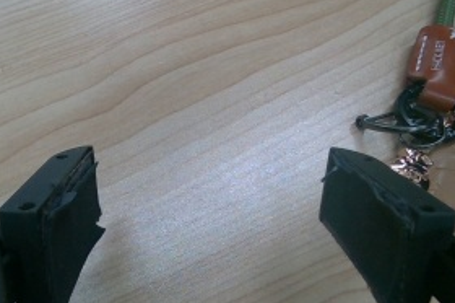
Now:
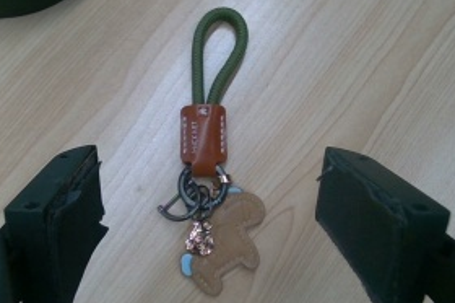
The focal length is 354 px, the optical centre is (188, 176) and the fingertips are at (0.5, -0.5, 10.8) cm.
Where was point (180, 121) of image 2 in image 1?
[416, 38]
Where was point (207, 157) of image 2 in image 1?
[449, 81]
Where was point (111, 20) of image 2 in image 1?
out of view
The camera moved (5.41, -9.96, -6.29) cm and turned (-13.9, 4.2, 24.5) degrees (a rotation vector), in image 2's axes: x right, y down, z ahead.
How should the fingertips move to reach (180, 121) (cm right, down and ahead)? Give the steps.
In image 1: (416, 38)
Lens distortion: small
With the camera's turn undone = (416, 38) rotated by (13.9, -4.2, -24.5) degrees = (311, -157)
Shift in y = -157 - 121 = -278 px
Pixels from centre = -157 - 176 = -333 px
Depth = (focal length * move down - pixels from centre * move ahead) / shift = (354 * (-9.96) - (-333) * (-6.29)) / (-278) = (-3525.84 - 2094.57) / (-278) = -5620.41 / (-278) = 20.2 cm
Right of the camera = (x - centre x) * depth / focal length = (180 - 188) * 20.2 / 354 = -0.5 cm
Down from the camera = (y - centre y) * depth / focal length = (121 - 176) * 20.2 / 354 = -3.1 cm
From the fingertips = (right, down, depth) - fingertips = (-0.5, -3.1, 20.2) - (0.5, -0.5, 10.8) = (-1.0, -2.6, 9.4) cm
Would closing now pinch that exact spot? no
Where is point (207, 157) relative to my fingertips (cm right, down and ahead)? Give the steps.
In image 1: (449, 81)
Lens distortion: small
With the camera's turn undone = (449, 81) rotated by (13.9, -4.2, -24.5) degrees = (358, -119)
Shift in y = -119 - 157 = -276 px
Pixels from centre = -119 - 176 = -295 px
Depth = (focal length * move down - pixels from centre * move ahead) / shift = (354 * (-9.96) - (-295) * (-6.29)) / (-276) = (-3525.84 - 1855.55) / (-276) = -5381.39 / (-276) = 19.5 cm
Right of the camera = (x - centre x) * depth / focal length = (207 - 188) * 19.5 / 354 = 1.0 cm
Down from the camera = (y - centre y) * depth / focal length = (157 - 176) * 19.5 / 354 = -1.0 cm
From the fingertips = (right, down, depth) - fingertips = (1.0, -1.0, 19.5) - (0.5, -0.5, 10.8) = (0.5, -0.5, 8.7) cm
Would closing now pinch that exact spot? no
